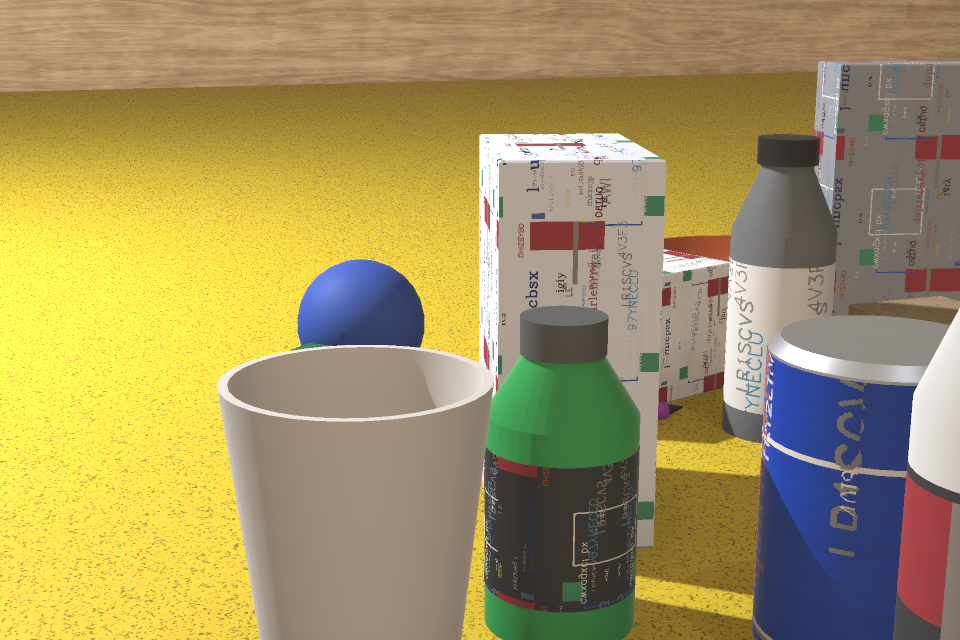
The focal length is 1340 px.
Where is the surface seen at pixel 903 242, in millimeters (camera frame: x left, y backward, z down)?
(-249, -789, -46)

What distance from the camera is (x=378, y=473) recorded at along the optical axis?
0.368m

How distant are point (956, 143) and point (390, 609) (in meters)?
0.529

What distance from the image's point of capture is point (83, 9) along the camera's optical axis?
3.149 meters

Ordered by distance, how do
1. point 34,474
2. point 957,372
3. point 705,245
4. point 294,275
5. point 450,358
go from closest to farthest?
point 957,372
point 450,358
point 34,474
point 705,245
point 294,275

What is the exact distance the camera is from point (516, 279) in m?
0.513

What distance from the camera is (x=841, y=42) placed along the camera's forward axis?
13.325ft

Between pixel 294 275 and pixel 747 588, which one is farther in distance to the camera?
pixel 294 275

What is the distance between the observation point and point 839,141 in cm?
77.1

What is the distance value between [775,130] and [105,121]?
3.841 feet

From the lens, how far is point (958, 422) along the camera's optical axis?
31.9 cm

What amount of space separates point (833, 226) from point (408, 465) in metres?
0.357

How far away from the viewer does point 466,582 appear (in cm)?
40.9

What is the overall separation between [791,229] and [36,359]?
463 millimetres

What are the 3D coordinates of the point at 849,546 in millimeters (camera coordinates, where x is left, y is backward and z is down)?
(-114, -414, 70)

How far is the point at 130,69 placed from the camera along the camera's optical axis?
322.2 centimetres

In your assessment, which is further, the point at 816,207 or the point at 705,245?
the point at 705,245
